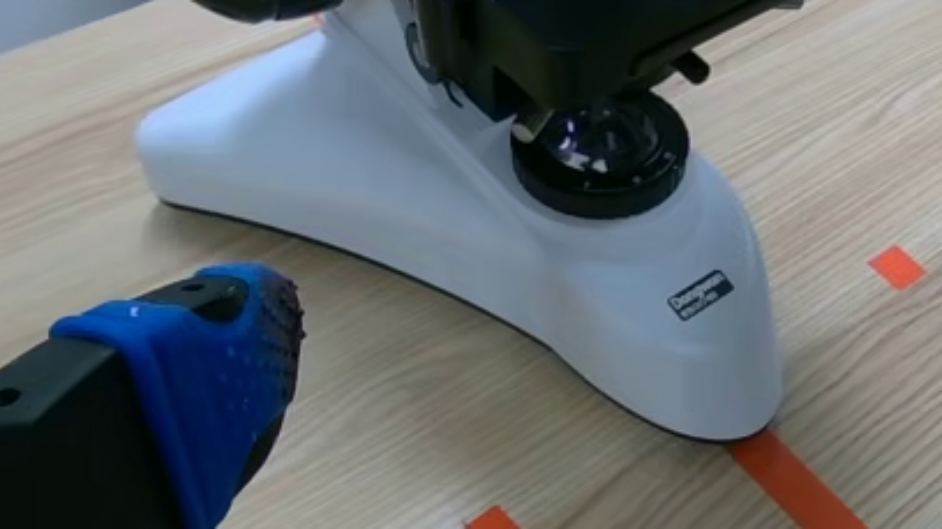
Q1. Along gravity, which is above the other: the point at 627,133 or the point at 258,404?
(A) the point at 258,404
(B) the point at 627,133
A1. A

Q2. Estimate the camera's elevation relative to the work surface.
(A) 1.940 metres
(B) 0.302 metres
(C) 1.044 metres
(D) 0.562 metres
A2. B

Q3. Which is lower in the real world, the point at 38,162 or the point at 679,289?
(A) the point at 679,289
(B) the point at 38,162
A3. B

